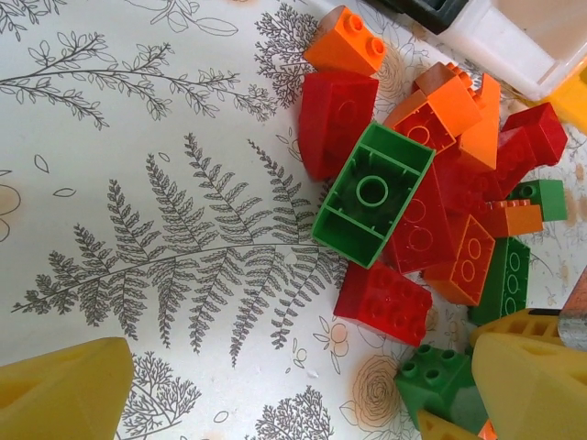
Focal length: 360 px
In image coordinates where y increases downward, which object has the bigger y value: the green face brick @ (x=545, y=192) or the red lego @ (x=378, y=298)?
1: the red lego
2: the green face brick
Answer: 1
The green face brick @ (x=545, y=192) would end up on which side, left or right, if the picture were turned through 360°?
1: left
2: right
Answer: 2
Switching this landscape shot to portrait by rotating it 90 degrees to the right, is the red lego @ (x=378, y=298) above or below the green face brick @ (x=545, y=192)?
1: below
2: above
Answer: 2
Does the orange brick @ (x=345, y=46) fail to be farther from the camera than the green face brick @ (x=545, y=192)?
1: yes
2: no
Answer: 1
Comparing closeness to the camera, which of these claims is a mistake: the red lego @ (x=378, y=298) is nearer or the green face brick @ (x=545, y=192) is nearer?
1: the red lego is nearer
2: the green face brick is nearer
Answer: 2
